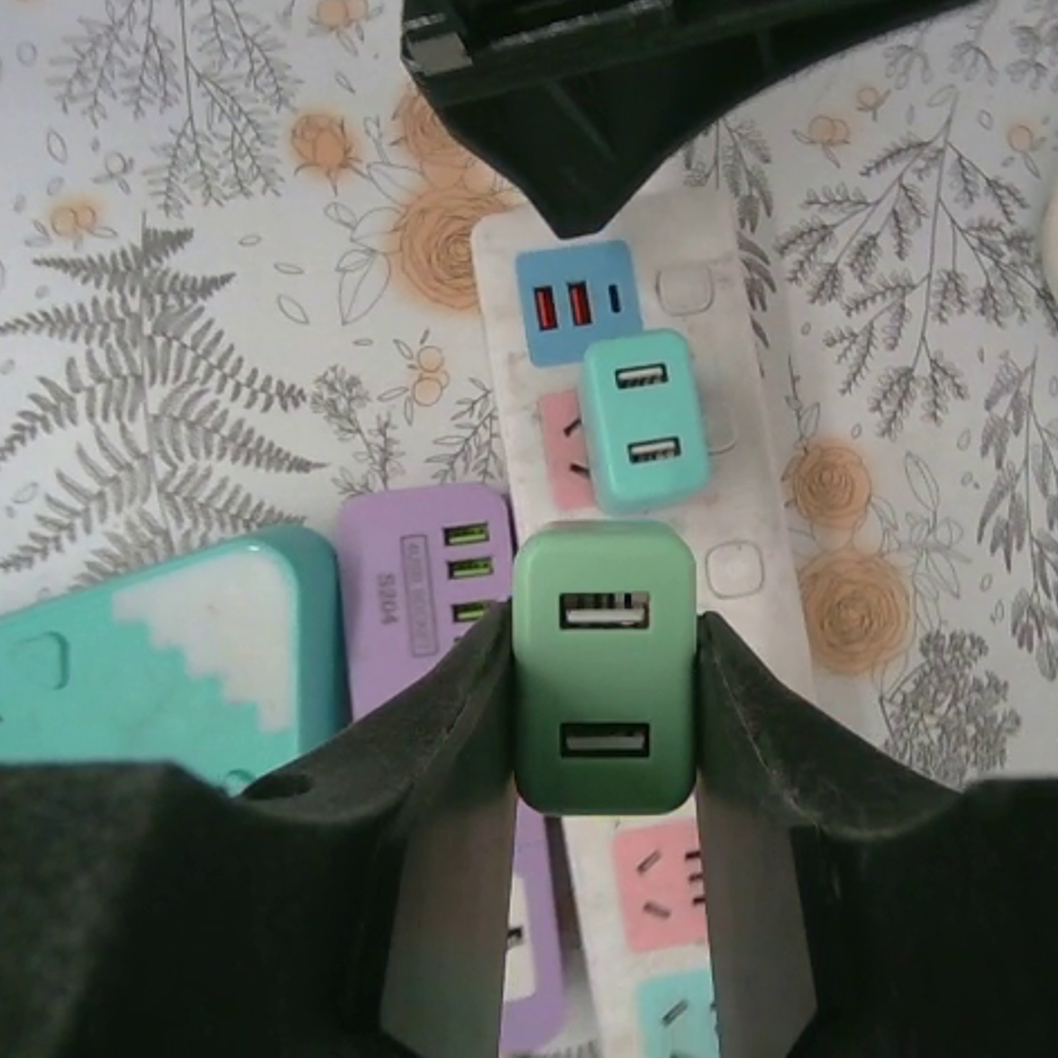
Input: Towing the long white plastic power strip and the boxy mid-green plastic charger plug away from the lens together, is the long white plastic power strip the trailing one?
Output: no
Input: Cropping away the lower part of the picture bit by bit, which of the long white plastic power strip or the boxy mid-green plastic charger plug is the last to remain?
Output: the boxy mid-green plastic charger plug
